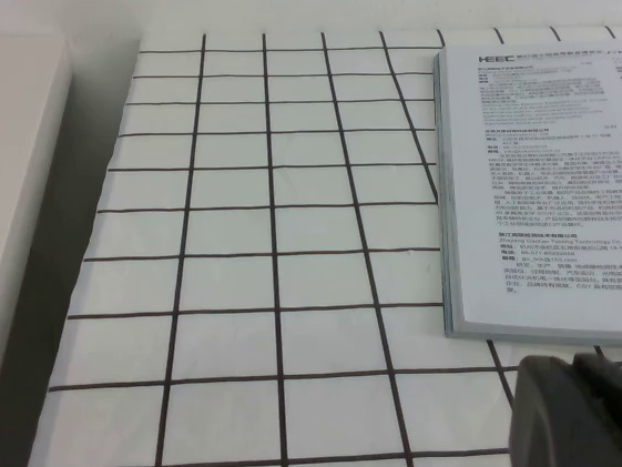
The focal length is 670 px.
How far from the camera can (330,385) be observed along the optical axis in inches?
12.14

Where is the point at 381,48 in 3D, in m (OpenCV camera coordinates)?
(0.062, -0.162, 0.588)

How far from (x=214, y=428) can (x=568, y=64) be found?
0.406 meters

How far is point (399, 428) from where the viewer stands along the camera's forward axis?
29.3cm

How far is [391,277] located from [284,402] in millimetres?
100

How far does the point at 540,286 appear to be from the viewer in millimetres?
362

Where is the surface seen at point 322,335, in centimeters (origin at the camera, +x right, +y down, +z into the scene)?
(0.5, 5.1, 33.1)

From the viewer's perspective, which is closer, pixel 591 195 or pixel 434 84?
pixel 591 195

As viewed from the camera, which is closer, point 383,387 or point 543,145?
point 383,387

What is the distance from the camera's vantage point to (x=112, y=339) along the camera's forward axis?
1.066 ft

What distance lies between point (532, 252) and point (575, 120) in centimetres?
15.5

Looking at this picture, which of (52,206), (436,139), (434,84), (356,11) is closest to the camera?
(436,139)

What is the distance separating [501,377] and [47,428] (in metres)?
0.205

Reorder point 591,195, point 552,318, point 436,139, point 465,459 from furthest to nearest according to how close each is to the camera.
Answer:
point 436,139
point 591,195
point 552,318
point 465,459

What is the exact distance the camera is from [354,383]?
12.21 inches

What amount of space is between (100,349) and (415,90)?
0.326 meters

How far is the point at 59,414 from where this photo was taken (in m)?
0.292

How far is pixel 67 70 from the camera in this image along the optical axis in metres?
0.564

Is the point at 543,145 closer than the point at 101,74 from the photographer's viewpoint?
Yes

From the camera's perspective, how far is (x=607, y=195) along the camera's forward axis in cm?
42.8

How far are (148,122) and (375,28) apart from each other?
0.793ft

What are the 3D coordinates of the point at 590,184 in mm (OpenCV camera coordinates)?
(180, -31, 436)

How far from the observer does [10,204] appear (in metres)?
0.404
